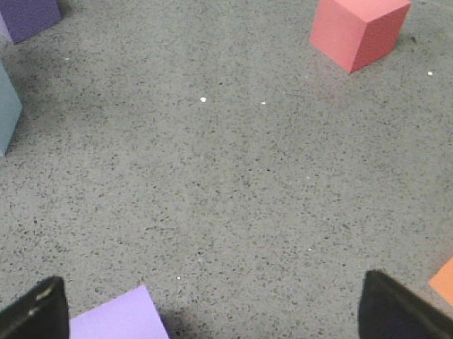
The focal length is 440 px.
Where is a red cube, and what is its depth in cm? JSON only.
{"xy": [361, 15], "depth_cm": 40.9}
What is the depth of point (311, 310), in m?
0.310
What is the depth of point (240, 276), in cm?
32.3
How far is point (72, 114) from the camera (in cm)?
41.1
